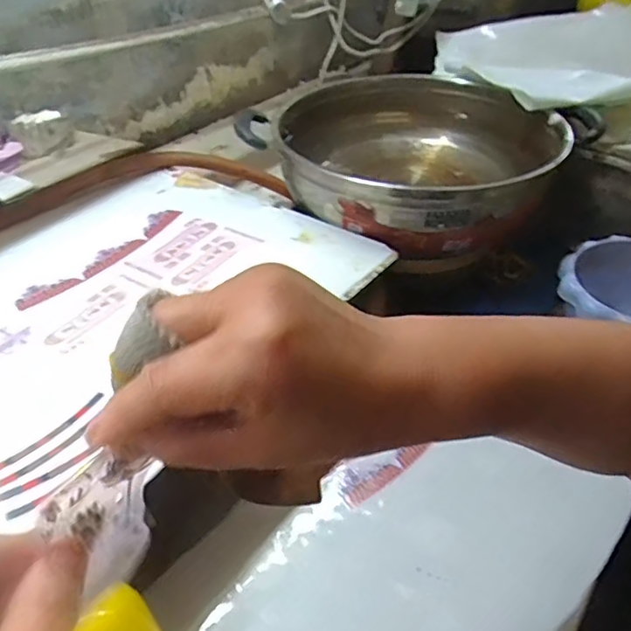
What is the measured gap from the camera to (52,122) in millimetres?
808

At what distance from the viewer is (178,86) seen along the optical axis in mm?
1109

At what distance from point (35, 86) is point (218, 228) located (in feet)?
1.540

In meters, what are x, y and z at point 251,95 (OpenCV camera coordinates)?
(-0.141, -0.484, 1.285)

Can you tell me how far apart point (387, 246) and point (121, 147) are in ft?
1.448

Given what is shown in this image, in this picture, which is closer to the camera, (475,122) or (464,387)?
(464,387)

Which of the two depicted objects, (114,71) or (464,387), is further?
(114,71)

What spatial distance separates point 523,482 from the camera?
0.492 metres

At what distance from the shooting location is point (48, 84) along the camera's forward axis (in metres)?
0.894

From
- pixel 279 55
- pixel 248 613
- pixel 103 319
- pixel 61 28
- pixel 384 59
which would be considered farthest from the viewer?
pixel 279 55

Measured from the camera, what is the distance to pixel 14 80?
0.860m

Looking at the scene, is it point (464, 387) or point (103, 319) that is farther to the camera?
point (103, 319)

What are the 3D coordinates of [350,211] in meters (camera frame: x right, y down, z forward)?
(0.036, -0.107, 0.601)

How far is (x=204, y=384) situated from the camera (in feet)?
0.653

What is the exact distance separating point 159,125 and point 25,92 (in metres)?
0.272

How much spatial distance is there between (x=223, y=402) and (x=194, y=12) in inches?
41.40

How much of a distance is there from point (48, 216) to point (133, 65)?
0.467 meters

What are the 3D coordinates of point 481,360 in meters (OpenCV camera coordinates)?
(0.076, 0.021, 0.268)

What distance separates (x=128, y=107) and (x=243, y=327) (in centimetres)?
96.9

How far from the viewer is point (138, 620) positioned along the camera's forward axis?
12.35 inches

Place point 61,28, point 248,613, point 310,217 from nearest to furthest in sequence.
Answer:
point 248,613 < point 310,217 < point 61,28

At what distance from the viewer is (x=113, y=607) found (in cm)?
30.9

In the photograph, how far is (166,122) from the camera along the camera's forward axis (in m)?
1.122
